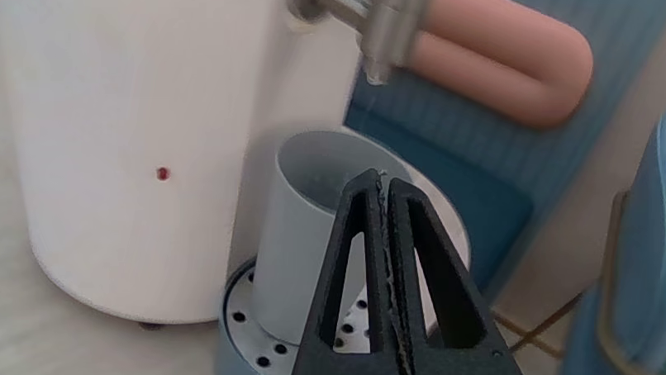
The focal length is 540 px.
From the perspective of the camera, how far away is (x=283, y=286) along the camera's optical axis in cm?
30.1

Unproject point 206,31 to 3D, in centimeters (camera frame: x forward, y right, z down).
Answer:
(25.2, -5.9, -7.2)

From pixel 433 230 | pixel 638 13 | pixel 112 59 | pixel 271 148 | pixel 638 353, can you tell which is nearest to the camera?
pixel 433 230

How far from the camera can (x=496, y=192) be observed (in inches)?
49.43

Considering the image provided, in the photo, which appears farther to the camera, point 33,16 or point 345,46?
point 345,46

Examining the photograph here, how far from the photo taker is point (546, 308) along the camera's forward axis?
4.577 ft

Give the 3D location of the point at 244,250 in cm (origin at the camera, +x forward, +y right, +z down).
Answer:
(35.0, -5.8, 4.2)

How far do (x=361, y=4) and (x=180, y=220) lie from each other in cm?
15.7

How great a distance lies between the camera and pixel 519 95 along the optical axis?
1.155m

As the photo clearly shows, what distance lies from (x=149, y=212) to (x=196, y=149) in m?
0.052

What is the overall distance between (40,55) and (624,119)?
1143mm

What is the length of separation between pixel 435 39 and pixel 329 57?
0.952 metres

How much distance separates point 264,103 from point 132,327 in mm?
196

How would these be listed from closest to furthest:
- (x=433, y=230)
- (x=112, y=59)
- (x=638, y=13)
(x=433, y=230) → (x=112, y=59) → (x=638, y=13)

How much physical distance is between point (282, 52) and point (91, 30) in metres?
0.090

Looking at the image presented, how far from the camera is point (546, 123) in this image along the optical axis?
1.162 meters

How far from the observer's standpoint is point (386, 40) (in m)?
0.250

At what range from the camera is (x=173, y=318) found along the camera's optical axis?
35.6 centimetres

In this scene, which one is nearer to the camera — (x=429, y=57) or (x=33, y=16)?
(x=33, y=16)

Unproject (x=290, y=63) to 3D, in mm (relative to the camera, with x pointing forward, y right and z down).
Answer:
(287, -23, -65)

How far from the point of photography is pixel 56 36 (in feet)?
0.851

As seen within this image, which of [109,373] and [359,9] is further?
[109,373]

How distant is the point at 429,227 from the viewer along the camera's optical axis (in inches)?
4.54
